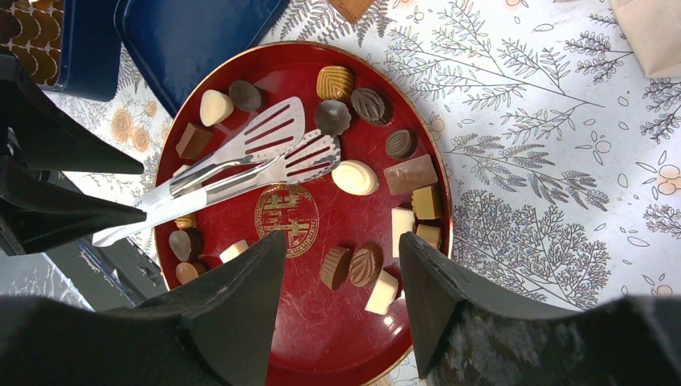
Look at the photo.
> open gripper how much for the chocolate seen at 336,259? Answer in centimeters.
2.2
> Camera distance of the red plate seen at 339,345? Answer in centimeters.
30.0
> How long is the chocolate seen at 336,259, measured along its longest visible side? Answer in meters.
0.032
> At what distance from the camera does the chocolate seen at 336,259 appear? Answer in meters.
0.277
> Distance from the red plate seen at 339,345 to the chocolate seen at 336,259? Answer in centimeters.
8.2
